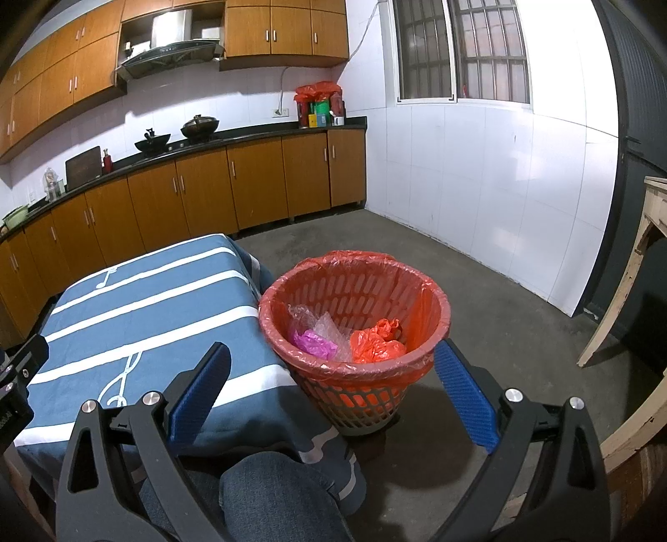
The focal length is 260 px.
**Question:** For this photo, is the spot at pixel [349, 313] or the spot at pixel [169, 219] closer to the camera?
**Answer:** the spot at pixel [349, 313]

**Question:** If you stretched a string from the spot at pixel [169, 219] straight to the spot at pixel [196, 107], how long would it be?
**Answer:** 1.05 m

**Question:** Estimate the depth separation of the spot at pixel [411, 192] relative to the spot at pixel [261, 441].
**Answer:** 1.51 m

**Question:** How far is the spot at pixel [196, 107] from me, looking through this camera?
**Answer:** 1.64 m

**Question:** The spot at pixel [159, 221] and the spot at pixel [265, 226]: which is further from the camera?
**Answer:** the spot at pixel [265, 226]

